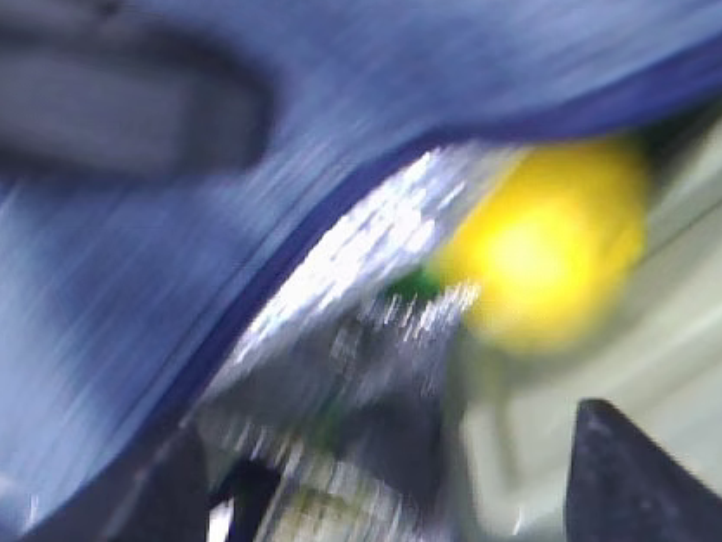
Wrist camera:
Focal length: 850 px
(1) Depth to the spot at <655, 504>, please.
a. 3.5 in b. 6.3 in
Solution: a
(2) For this image, determine the depth of the spot at <139, 478>.
a. 3.7 in b. 14.7 in c. 29.3 in d. 7.4 in
Solution: a
(3) Is the spot at <681, 541> nearer the camera than the spot at <589, 461> is?
a. No b. Yes
Solution: b
(4) I'd like the distance from the camera to the spot at <615, 459>.
a. 3.9 in b. 2.5 in
Solution: a
(5) Say the depth of the spot at <165, 520>.
a. 1.2 in b. 6.7 in c. 3.8 in d. 2.2 in
Solution: c
